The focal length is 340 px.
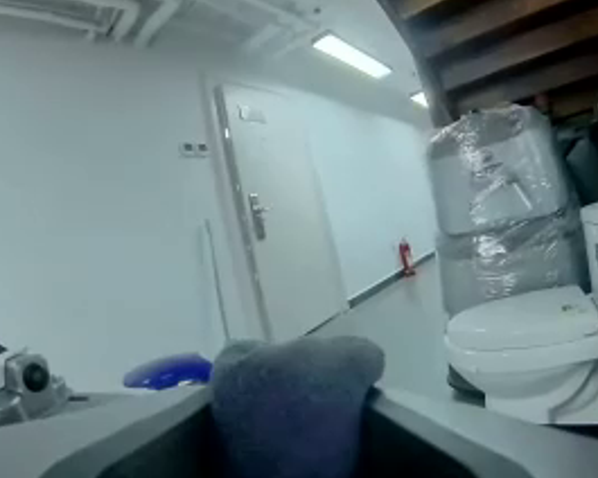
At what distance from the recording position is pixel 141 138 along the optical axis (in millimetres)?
1859

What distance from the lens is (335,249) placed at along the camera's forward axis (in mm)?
2986

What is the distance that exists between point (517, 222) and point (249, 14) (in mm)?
2207

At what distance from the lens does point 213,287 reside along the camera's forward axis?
206.2 cm

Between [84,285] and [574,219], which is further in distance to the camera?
[84,285]

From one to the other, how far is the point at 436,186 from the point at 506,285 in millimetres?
451

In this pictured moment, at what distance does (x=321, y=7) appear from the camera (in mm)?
2307

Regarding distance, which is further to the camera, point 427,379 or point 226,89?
point 226,89

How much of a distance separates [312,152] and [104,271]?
2.01 m

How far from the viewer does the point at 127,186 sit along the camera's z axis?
1.77 m

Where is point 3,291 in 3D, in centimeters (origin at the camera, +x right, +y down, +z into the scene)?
(-132.9, 25.8, 125.3)

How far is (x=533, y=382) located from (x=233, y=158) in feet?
6.84

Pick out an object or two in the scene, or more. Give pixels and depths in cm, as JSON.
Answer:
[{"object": "dark cloth", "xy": [287, 447], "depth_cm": 8.1}]

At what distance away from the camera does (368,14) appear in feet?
8.30

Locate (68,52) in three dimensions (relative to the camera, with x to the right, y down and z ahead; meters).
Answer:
(-1.317, -1.044, 1.561)

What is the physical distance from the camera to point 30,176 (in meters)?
1.40

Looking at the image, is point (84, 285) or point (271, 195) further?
point (271, 195)

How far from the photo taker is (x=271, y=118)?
2646 millimetres
